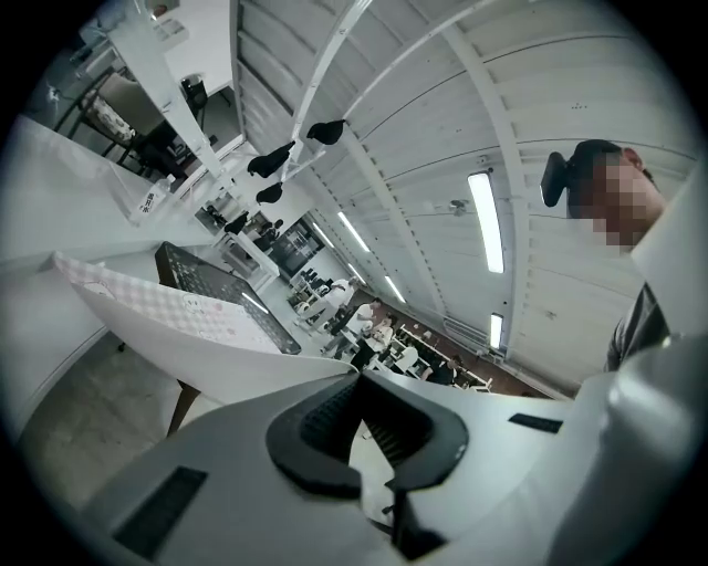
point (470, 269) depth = 2.160 metres.
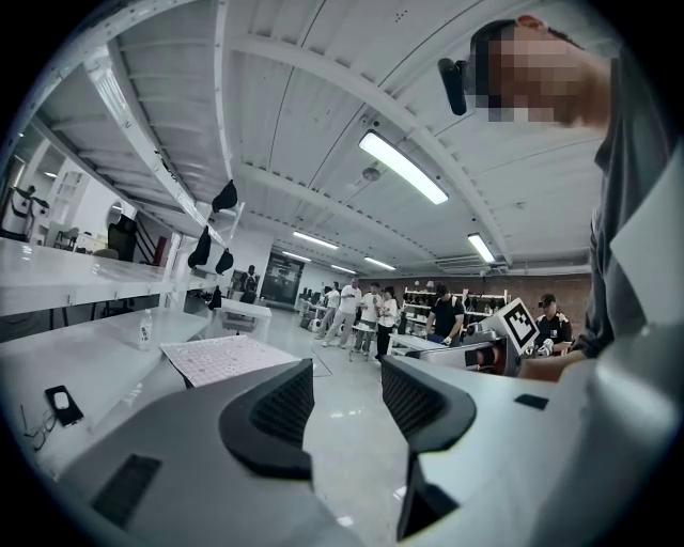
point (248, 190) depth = 2.914 metres.
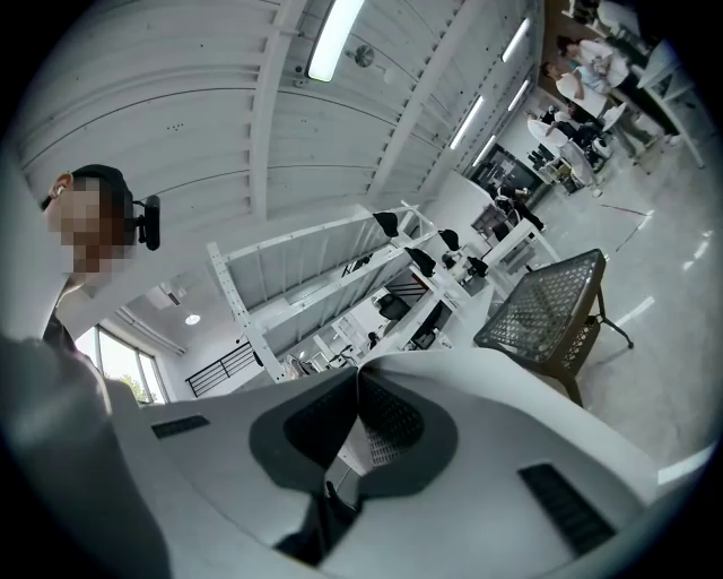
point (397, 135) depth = 1.630 metres.
